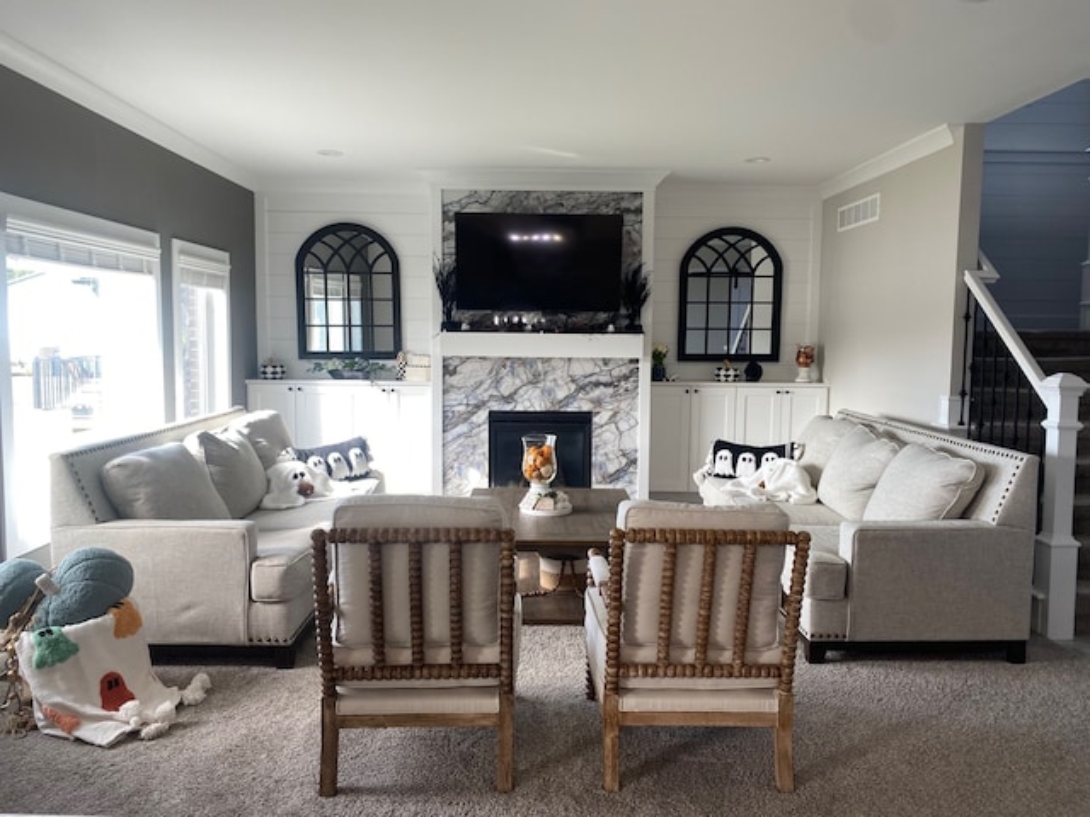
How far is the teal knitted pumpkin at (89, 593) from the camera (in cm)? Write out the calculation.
Opposite edges: (36, 608), (133, 587)
Real size: about 34.6 cm
Size in pixels = sqrt((133 - 36)^2 + (608 - 587)^2) = 99 px
Focal length: about 830 px
Depth = focal length * real size / size in pixels = 830 * 34.6 / 99 = 290.1 cm
